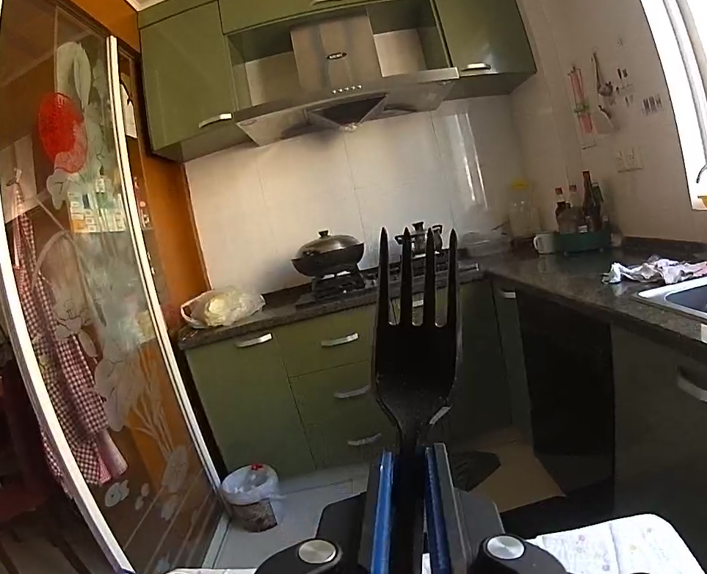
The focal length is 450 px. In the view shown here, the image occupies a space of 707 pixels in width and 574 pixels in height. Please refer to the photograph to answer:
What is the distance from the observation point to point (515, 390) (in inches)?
67.31

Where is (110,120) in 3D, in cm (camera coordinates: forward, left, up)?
(153.4, 97.1, 69.0)

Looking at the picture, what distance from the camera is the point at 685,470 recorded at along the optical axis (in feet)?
1.949

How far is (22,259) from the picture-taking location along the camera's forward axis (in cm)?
93.6

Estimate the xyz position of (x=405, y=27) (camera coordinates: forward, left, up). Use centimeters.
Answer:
(211.2, -23.5, 139.2)

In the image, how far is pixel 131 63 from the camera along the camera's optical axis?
176.3cm

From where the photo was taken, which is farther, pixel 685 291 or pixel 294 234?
pixel 294 234

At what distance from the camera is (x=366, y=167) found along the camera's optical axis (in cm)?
224.7

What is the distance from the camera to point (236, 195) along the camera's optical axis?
2252mm

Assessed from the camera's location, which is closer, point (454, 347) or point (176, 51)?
point (454, 347)

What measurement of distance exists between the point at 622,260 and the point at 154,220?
6.039ft

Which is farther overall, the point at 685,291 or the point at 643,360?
the point at 685,291

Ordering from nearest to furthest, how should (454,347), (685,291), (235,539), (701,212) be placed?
(454,347)
(685,291)
(701,212)
(235,539)

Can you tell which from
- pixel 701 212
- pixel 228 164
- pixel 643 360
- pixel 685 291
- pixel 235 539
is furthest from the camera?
pixel 228 164

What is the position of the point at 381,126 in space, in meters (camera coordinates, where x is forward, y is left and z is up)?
(2.225, -0.127, 0.828)

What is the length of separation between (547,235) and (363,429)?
1.133 metres

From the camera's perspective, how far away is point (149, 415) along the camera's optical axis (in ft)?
4.631

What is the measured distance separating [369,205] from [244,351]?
0.978m

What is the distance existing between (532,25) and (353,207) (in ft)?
4.173

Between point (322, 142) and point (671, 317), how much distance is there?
6.189ft

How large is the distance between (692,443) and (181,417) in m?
1.686

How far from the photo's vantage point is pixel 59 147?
1162 millimetres

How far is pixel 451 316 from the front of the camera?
128mm
